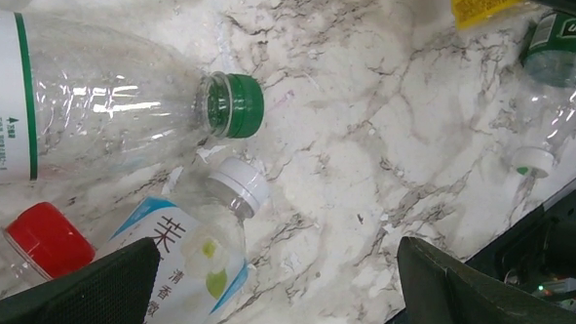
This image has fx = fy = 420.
**Question:** Scanning this photo from bottom to top, which of the green-capped bottle @ [561, 57] or the red cap @ [42, 232] do you reach last? Return JSON.
**Answer:** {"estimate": "the green-capped bottle"}

**Question:** If a detector's box slid from the red cap @ [42, 232] onto the green-capped bottle @ [561, 57] by mistake, did it slide left or right? Return JSON.
**Answer:** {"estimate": "right"}

**Question:** Which horizontal direction in the camera image points from the green-capped bottle @ [561, 57] toward the red cap @ [42, 232]: left or right? Return JSON.
**Answer:** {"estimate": "left"}

**Question:** After mirroring the image top-to-bottom, which would appear higher, the green-capped bottle @ [561, 57] or the red cap @ [42, 232]? Return JSON.
**Answer:** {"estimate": "the red cap"}

**Question:** Suppose someone insists the red cap @ [42, 232] is not closer to the camera than the green-capped bottle @ [561, 57]. Are they wrong or right? Return JSON.
**Answer:** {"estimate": "wrong"}

